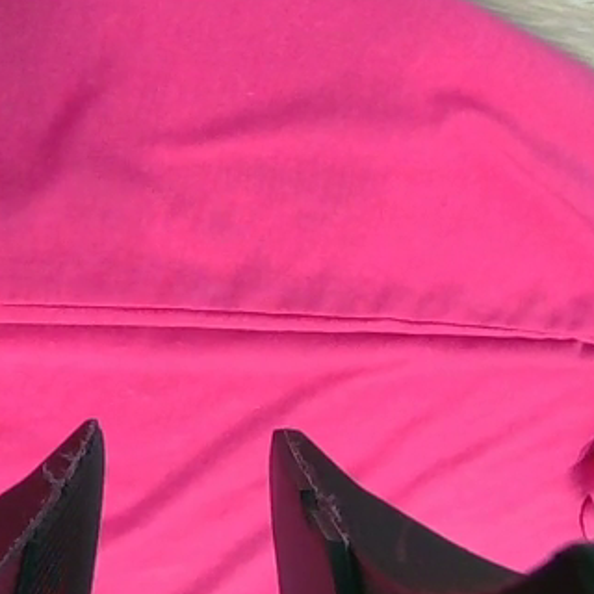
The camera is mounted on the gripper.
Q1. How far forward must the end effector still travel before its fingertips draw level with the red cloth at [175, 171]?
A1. About 0.080 meters.

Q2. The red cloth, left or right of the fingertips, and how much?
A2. It's 0.005 meters left.

